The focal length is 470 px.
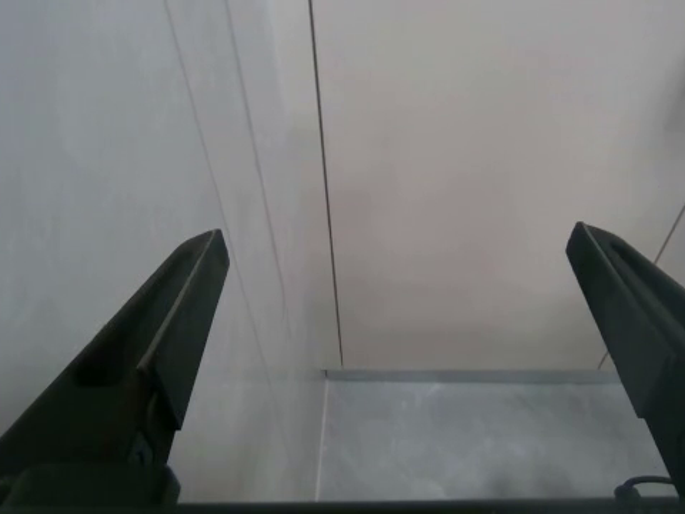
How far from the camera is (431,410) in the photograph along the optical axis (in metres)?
0.79

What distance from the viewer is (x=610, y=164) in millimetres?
483

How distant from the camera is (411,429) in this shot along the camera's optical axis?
77.3cm

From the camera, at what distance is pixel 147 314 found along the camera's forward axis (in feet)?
0.31

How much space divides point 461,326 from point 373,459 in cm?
26.6

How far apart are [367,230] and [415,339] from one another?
0.23 meters

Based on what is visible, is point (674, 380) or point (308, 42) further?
point (308, 42)

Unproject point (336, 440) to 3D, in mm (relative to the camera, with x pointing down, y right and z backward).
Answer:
(303, -10, -766)

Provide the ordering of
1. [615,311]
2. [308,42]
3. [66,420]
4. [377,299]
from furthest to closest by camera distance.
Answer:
[377,299], [308,42], [615,311], [66,420]

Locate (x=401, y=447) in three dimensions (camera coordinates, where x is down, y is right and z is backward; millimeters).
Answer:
(313, 98, -756)

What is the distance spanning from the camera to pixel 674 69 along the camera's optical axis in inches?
16.30

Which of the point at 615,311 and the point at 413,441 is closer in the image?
the point at 615,311

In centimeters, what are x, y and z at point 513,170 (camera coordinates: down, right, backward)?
(-9.3, 18.4, -49.3)

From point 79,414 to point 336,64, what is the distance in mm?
407

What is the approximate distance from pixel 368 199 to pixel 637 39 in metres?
0.29

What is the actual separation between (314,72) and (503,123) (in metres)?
0.19

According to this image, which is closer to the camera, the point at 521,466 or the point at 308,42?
the point at 308,42

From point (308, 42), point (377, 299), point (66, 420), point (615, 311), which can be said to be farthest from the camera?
point (377, 299)

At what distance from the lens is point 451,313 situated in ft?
2.16

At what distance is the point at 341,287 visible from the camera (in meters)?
0.62

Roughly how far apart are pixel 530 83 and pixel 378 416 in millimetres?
575

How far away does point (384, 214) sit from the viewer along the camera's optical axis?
0.54m

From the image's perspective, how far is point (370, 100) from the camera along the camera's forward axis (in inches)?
17.71
